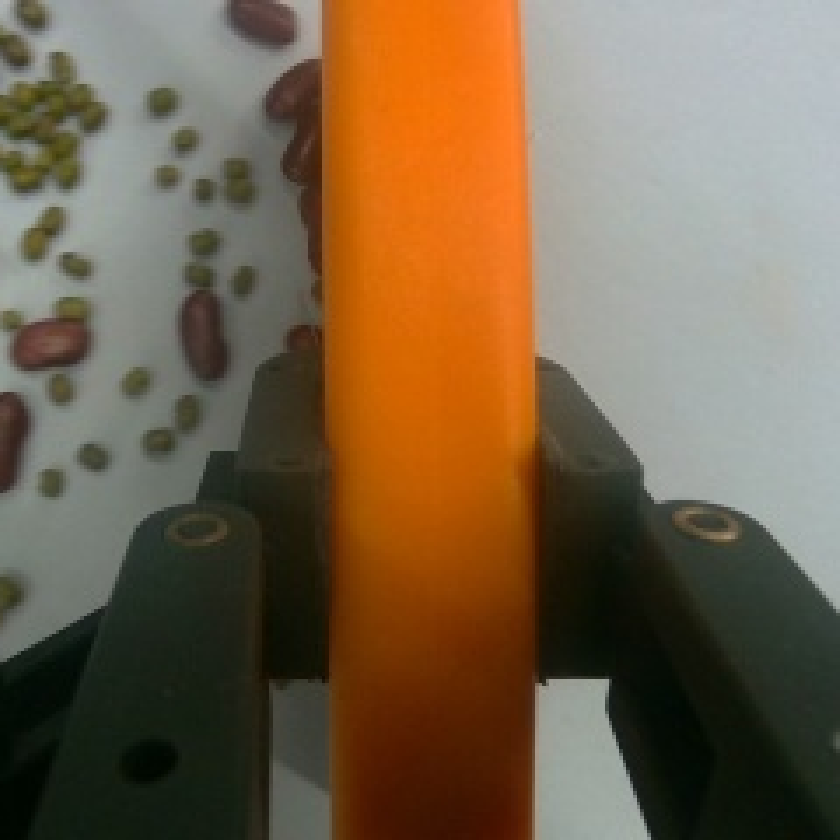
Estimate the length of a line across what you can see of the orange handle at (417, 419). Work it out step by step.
Physical size ~ 1.9 cm
Edges: (328, 422), (538, 417)
Size in pixels = sqrt((538 - 328)**2 + (422 - 417)**2) = 210 px
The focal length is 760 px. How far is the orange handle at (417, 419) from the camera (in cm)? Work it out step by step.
Distance from the camera = focal length * physical size / size in pixels = 760 * 1.9 / 210 = 6.9 cm
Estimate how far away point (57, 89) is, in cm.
13.3
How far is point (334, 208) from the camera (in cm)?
6.9
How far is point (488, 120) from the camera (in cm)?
6.7
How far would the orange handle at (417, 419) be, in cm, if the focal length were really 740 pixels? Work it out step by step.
Distance from the camera = focal length * physical size / size in pixels = 740 * 1.9 / 210 = 6.7 cm
